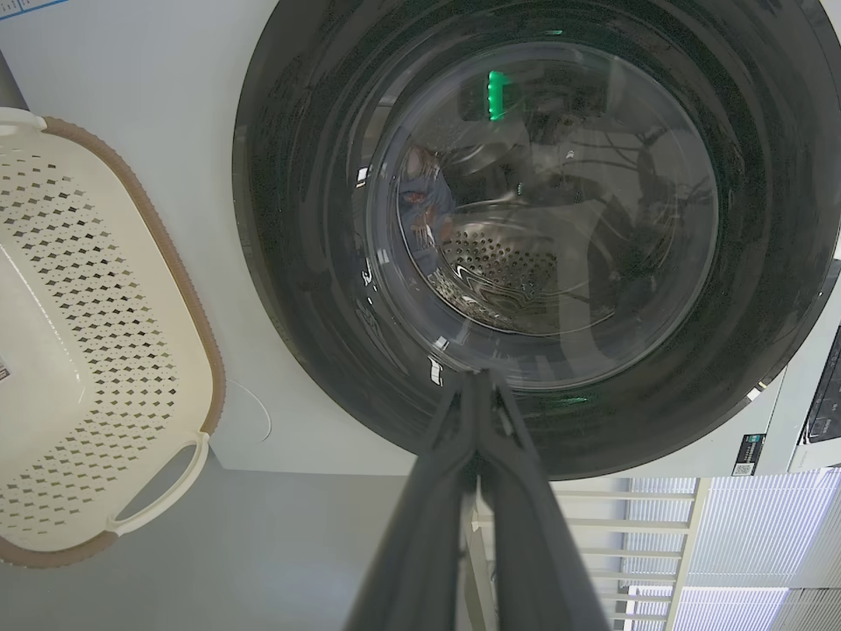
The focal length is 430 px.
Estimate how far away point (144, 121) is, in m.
0.343
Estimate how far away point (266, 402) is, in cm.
48.2
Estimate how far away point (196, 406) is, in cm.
40.7
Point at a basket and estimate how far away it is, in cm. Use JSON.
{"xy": [78, 290], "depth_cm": 38.4}
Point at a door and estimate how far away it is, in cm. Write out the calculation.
Location: (297, 176)
Opposite edges: (241, 240), (839, 240)
Size in pixels = 839 - 241 = 598 px
Actual size ~ 44.5 cm
Distance from the camera = focal length * actual size / size in pixels = 430 * 44.5 / 598 = 32.0 cm
